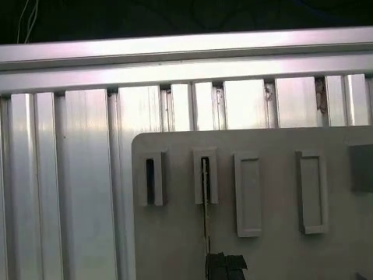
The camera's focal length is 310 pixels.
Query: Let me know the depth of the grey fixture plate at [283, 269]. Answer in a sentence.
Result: The photo places the grey fixture plate at [283, 269] at a depth of 21.7 centimetres.
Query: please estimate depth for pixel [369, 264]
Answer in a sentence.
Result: From where the picture was taken, pixel [369, 264] is about 21.6 centimetres away.
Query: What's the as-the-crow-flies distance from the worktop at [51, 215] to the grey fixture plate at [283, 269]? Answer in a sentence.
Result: As the crow flies, the worktop at [51, 215] to the grey fixture plate at [283, 269] is 17.6 centimetres.
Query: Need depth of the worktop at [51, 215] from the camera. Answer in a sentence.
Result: From where the picture was taken, the worktop at [51, 215] is about 23.2 centimetres away.
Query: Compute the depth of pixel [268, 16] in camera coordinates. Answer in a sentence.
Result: Measured from the camera, pixel [268, 16] is 108.0 centimetres away.
